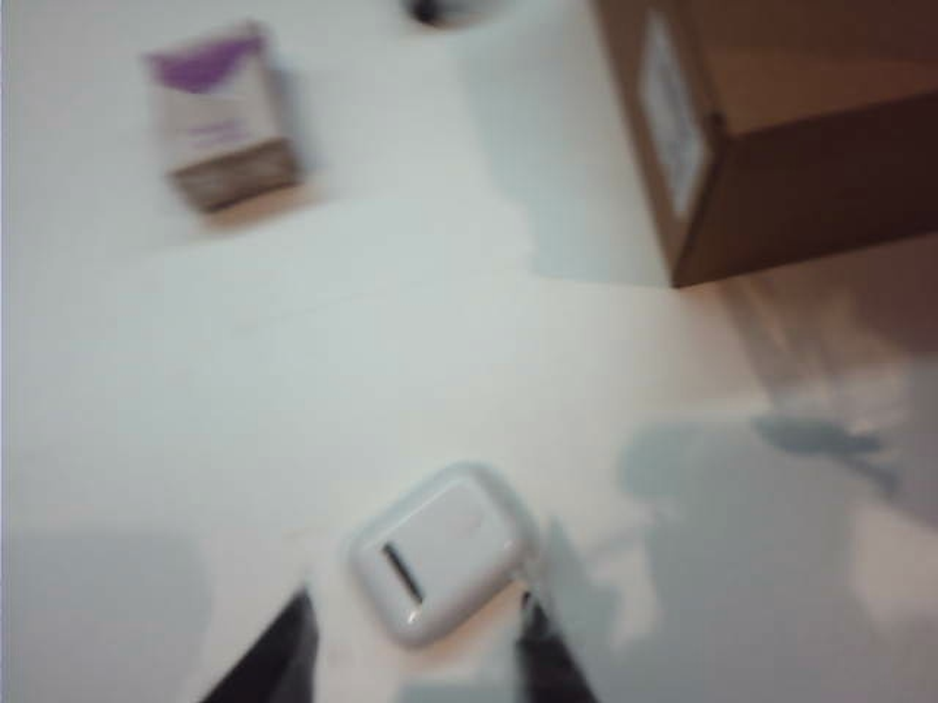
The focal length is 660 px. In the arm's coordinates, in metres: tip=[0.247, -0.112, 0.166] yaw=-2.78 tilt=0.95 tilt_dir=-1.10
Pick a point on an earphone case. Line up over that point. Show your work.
Earphone case: pixel (438, 552)
Going straight down, the gripper lands at: (514, 646)
Gap right in the picture ~ -0.023 m
Gap up in the picture ~ 0.028 m
Picture right, in the arm's axes = (cos(yaw), sin(yaw)) = (cos(-2.78), sin(-2.78)) = (-0.935, -0.354)
Picture up, in the arm's axes = (-sin(yaw), cos(yaw)) = (0.354, -0.935)
Move = gap right * picture right + gap up * picture up = -0.023 * (-0.935, -0.354) + 0.028 * (0.354, -0.935) = (0.031, -0.018) m
Target = tip + move = (0.247, -0.112) + (0.031, -0.018) = (0.278, -0.130) m
Length of the move = sqrt(0.031**2 + (-0.018)**2) = 0.036 m
Lined up already (within 0.02 m)? 0.036 >= 0.02, so no
